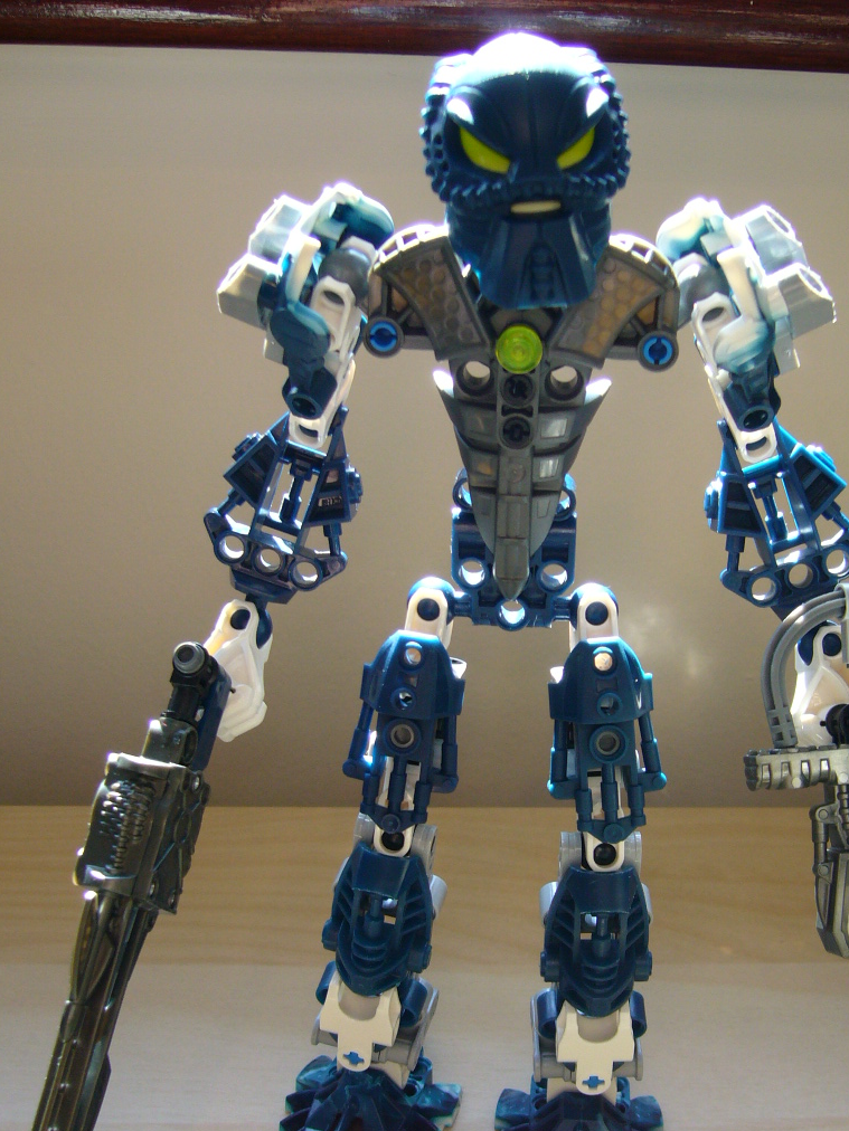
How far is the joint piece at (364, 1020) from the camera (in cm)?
31.9
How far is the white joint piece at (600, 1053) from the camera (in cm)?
31.5
